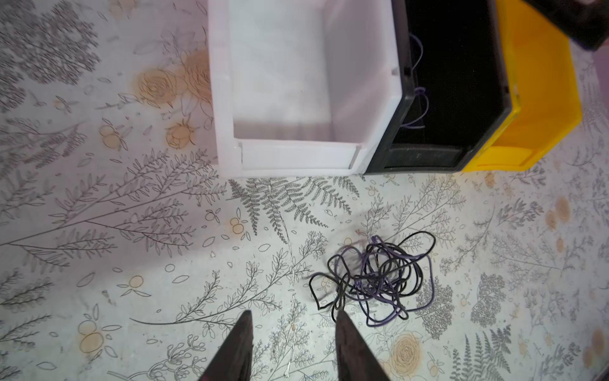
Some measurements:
How far are the tips of the gripper jaws from the black plastic bin located at column 460, row 70? Tell me briefly.
Answer:
Around 25.4 cm, I'd say.
Would you need to slide right to line up with the yellow bin located at column 546, row 107? Answer yes or no.
Answer:
yes
In the image from the wrist camera, what shift lines the gripper up on the white bin located at column 305, row 66? Answer in a sentence.
Answer:
I'd say 0.8 cm right and 10.1 cm up.
how far do the fingers have to go forward to get to the white bin located at column 305, row 66
Tell me briefly.
Answer:
17.8 cm in the pointing direction.
